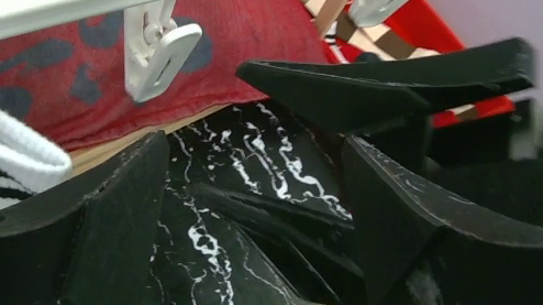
* **jaw tips to the white clip at pixel x=157, y=45 forward along the gripper's pointing direction:** 2.5 centimeters
* **left or right from the gripper to the white clip at pixel x=157, y=45:** left
